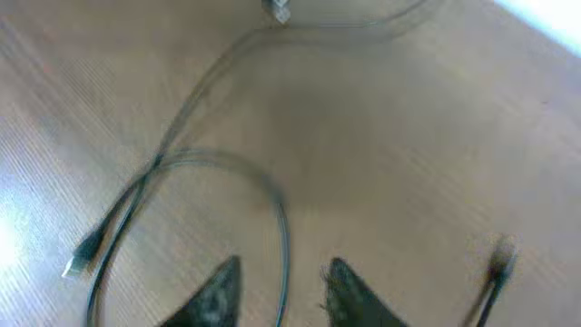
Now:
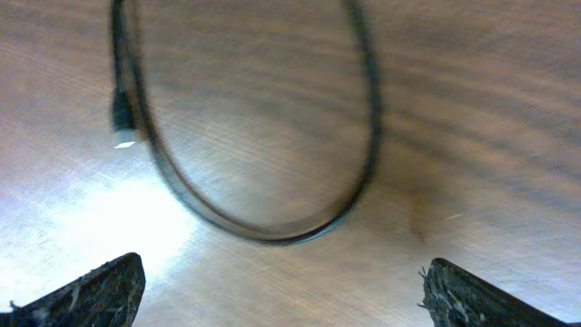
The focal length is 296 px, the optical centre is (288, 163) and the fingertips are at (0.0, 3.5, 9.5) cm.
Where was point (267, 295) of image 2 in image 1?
out of view
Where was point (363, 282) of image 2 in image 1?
out of view
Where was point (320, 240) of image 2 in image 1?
out of view
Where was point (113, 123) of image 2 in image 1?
[79, 249]
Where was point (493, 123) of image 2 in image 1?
out of view
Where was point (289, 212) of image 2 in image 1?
out of view
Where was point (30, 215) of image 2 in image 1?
out of view
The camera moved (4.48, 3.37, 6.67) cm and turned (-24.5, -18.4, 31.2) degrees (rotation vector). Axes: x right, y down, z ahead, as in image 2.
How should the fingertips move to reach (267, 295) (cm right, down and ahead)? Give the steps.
Same point in image 1: out of view, so can't triangulate
Estimated depth ≈ 13.9 cm
Right of the camera = (x - centre x) · depth / focal length = (267 - 288) · 13.9 / 296 = -1.0 cm
Down from the camera = (y - centre y) · depth / focal length = (295 - 163) · 13.9 / 296 = 6.2 cm
From the fingertips = (right, down, depth) - fingertips = (-1.0, 6.2, 13.9) - (0.0, 3.5, 9.5) = (-1.0, 2.7, 4.4) cm
If I closed now, would that point be between the fingertips? no
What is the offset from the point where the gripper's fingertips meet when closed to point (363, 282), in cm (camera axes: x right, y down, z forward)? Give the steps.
Same point in image 1: out of view, so can't triangulate
Estimated depth ≈ 12.3 cm
Right of the camera = (x - centre x) · depth / focal length = (363 - 288) · 12.3 / 296 = 3.1 cm
Down from the camera = (y - centre y) · depth / focal length = (282 - 163) · 12.3 / 296 = 4.9 cm
From the fingertips = (right, down, depth) - fingertips = (3.1, 4.9, 12.3) - (0.0, 3.5, 9.5) = (3.1, 1.4, 2.8) cm
If I closed now, would that point be between the fingertips? no
